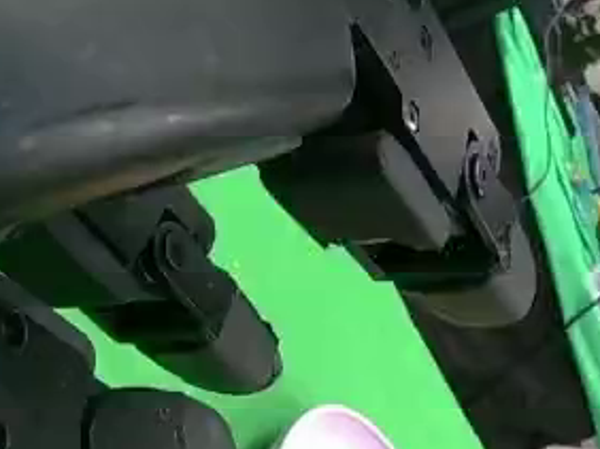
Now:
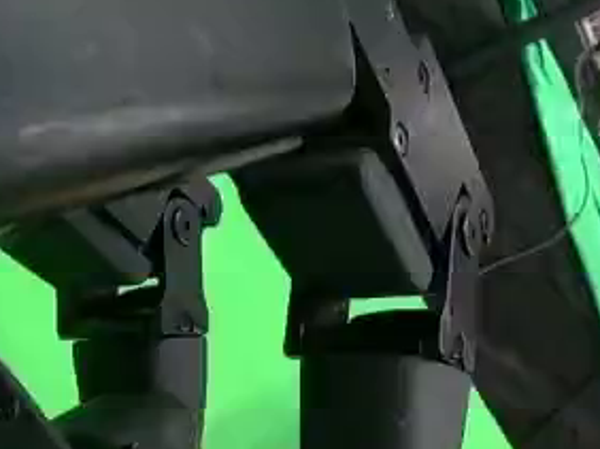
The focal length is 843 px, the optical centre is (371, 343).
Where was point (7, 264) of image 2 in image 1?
out of view
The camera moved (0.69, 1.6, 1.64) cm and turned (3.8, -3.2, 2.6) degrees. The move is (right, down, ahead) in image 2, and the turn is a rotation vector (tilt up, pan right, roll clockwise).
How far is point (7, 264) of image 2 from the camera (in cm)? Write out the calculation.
Same point in image 1: out of view, so can't triangulate
Estimated depth ≈ 24.0 cm
